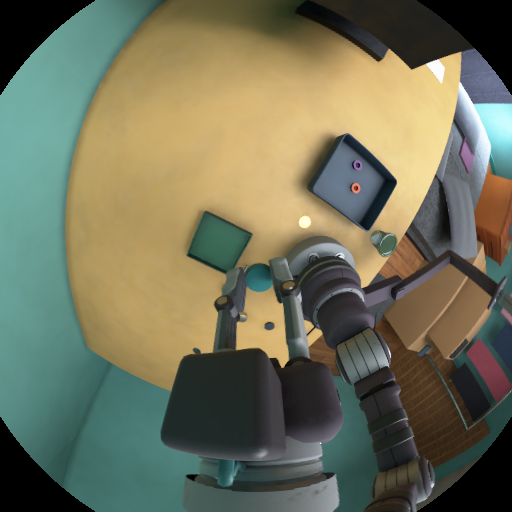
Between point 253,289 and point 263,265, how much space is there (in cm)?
2.1

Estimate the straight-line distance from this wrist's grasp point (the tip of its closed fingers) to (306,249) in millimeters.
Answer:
244

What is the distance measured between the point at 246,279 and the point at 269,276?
0.02 meters

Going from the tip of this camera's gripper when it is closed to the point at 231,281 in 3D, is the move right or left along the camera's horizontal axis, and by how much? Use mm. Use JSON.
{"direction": "left", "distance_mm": 18}

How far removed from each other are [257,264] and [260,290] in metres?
0.02

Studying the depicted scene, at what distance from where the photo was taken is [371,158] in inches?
11.00

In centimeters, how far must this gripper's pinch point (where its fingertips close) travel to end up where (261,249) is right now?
27.8

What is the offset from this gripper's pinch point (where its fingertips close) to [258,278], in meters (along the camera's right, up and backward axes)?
(0.000, 0.002, -0.009)

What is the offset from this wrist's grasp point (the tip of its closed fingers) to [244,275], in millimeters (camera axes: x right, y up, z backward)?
(-10, 4, -12)

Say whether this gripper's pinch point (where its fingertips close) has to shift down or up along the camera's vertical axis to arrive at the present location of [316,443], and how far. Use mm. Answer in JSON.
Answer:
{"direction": "down", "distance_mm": 35}

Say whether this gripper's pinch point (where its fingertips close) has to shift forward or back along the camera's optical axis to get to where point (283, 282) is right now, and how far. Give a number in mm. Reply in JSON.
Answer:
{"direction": "back", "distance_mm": 23}

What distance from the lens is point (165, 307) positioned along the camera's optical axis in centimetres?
48.1

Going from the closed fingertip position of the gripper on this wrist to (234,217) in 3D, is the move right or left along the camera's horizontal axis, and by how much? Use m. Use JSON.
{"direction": "left", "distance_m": 0.046}

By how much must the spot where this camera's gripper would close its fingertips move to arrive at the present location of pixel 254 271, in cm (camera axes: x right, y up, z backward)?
(-0.3, 0.8, -0.6)

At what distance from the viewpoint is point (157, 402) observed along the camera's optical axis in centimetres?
105.1

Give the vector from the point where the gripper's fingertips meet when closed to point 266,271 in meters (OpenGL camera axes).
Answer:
(0.006, 0.008, -0.006)

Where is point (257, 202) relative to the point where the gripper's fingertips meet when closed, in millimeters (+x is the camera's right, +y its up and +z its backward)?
(2, 128, -230)

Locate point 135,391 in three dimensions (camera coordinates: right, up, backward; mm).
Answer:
(-1044, -1174, -1017)

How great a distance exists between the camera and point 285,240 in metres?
0.40

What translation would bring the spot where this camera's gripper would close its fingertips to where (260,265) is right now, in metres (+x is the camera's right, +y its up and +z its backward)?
(0.002, 0.012, -0.009)
